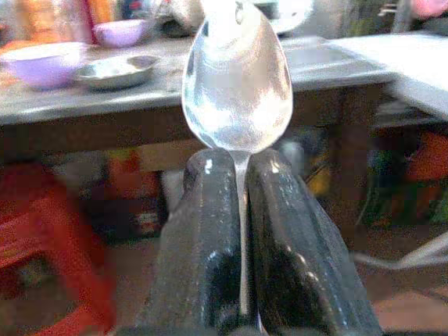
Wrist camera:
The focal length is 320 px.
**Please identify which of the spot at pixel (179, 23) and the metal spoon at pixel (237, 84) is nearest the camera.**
metal spoon at pixel (237, 84)

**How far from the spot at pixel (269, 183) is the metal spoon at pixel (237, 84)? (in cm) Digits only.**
5.5

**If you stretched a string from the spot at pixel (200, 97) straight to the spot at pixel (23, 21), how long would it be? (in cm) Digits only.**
107.6

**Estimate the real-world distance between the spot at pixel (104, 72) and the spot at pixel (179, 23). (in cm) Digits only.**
45.8

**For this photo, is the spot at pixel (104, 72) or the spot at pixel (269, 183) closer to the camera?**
spot at pixel (269, 183)

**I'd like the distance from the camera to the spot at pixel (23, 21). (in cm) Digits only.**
91.9

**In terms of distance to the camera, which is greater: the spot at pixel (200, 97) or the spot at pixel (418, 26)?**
spot at pixel (418, 26)

